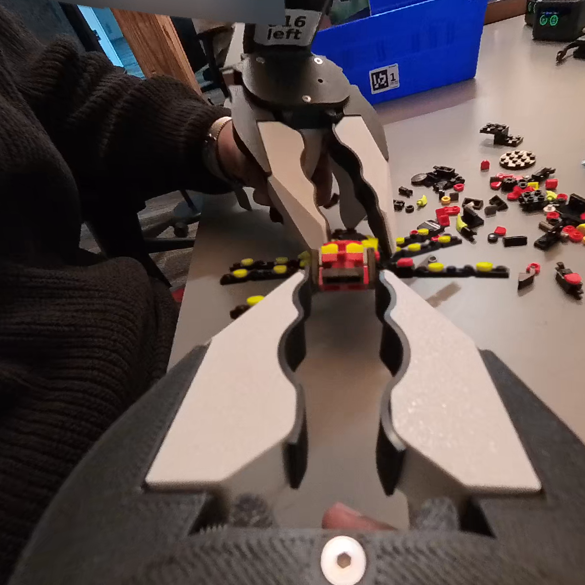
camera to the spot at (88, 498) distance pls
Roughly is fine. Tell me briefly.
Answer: Depth: 7 cm.
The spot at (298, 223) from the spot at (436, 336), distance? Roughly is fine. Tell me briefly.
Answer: The distance is about 13 cm.
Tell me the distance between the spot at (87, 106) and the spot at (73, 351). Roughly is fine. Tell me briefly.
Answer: Around 25 cm, point to point.
